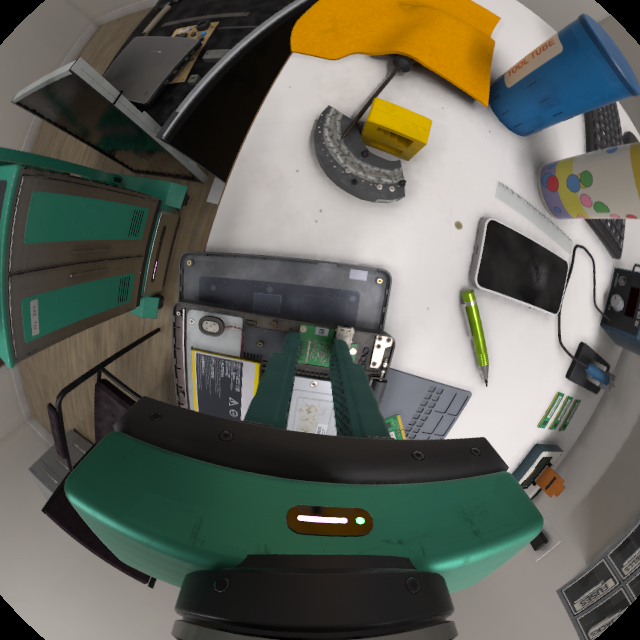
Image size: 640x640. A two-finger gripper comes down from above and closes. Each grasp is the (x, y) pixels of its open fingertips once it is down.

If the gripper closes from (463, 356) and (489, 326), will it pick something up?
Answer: Yes

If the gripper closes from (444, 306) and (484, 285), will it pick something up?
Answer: No

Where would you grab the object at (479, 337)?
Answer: [[462, 350], [489, 334]]

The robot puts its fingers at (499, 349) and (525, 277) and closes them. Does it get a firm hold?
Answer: No

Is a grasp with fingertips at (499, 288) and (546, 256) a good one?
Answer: No

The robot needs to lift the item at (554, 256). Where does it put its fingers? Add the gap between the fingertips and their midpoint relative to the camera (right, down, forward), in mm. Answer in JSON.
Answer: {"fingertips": [[516, 309], [531, 233]], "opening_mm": 90, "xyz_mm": [231, -55, 217]}

